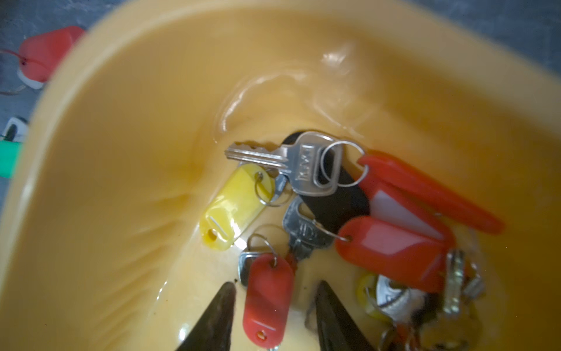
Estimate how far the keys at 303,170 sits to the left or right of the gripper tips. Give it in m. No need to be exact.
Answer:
About 0.01 m to the right.
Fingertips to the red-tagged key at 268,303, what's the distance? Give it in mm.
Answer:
It's 7 mm.
